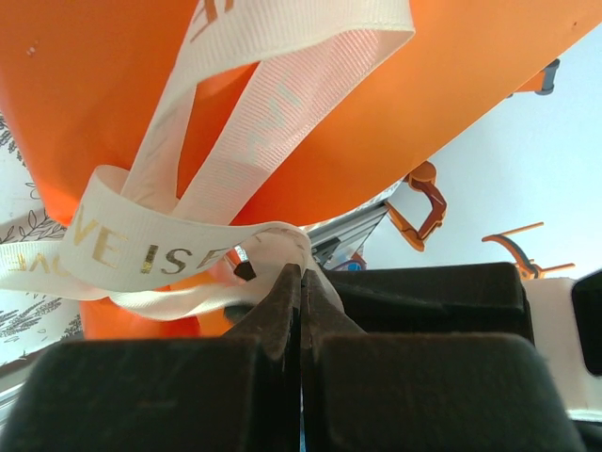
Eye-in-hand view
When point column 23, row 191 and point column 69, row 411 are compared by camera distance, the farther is point column 23, row 191.
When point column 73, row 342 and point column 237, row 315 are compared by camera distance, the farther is point column 237, row 315.
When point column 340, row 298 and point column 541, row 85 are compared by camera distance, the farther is point column 541, row 85.
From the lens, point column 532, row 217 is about 633 mm away.
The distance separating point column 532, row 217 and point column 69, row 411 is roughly 740 mm.
